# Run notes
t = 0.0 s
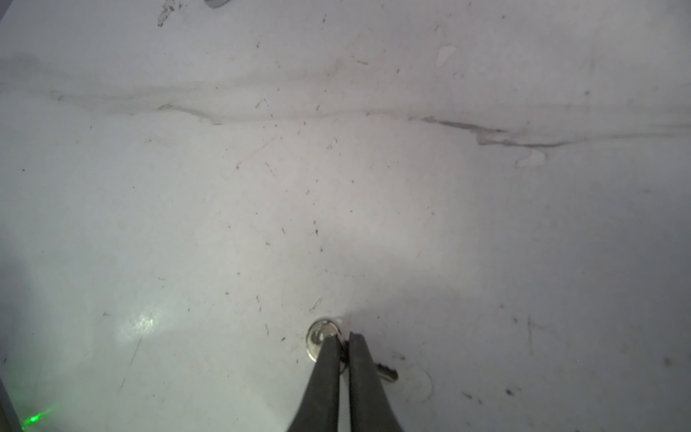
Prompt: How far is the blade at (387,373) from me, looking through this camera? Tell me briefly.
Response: That's 0.096 m.

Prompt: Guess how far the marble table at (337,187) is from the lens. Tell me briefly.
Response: Looks like 0.112 m.

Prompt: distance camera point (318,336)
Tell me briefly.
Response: Maybe 0.105 m.

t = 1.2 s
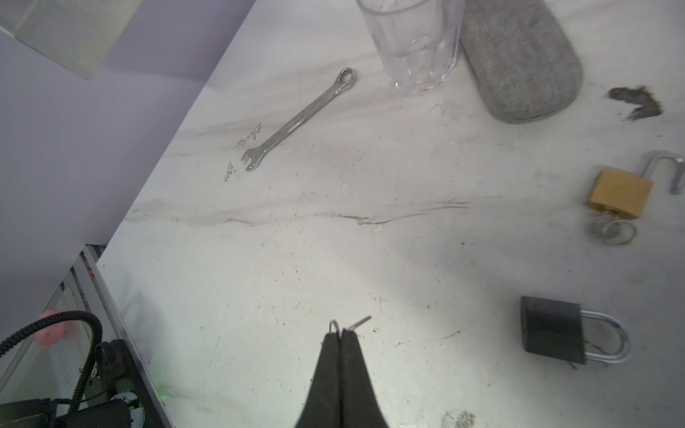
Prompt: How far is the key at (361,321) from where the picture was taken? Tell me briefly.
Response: 0.204 m.

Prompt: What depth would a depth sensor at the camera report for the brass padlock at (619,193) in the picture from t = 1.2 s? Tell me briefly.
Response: The depth is 0.154 m.

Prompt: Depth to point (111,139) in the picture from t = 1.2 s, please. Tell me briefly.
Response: 0.390 m from the camera.

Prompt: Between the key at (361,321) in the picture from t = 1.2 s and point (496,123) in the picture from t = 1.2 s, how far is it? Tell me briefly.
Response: Straight line: 0.196 m.

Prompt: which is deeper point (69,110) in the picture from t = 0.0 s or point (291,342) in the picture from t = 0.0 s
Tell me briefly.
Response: Point (69,110) in the picture from t = 0.0 s.

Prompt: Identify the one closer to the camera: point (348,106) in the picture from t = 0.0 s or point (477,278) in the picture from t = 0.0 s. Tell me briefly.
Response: That would be point (477,278) in the picture from t = 0.0 s.

